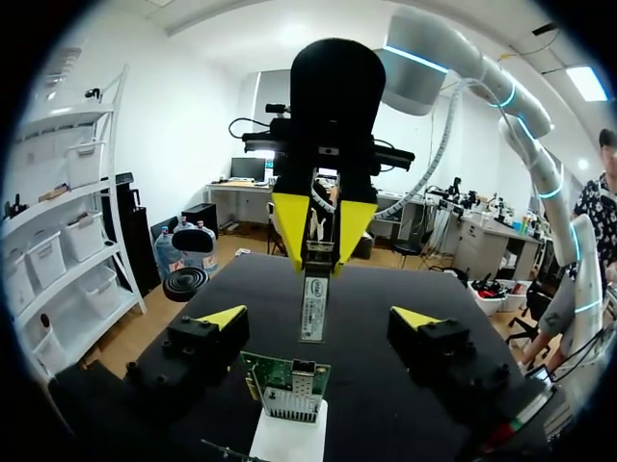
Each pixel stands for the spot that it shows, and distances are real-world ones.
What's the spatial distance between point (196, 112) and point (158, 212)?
around 1.33 meters
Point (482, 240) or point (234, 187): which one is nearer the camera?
point (482, 240)
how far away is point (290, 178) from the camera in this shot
around 0.14 meters
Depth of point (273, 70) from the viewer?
around 2.41 meters
